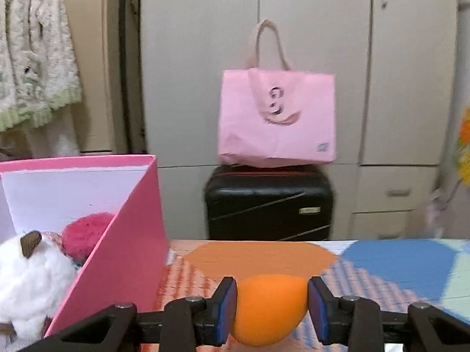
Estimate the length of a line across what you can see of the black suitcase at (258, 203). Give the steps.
Actual size ≈ 34.6 cm
Opposite edges: (204, 203), (334, 203)
Size in pixels = 334 - 204 = 130 px
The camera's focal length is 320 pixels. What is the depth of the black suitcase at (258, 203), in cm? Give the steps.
Distance = focal length × actual size / size in pixels = 320 × 34.6 / 130 = 85.2 cm
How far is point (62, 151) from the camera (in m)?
0.95
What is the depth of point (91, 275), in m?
0.14
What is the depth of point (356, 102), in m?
0.96
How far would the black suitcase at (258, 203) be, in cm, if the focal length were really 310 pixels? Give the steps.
Distance = focal length × actual size / size in pixels = 310 × 34.6 / 130 = 82.5 cm
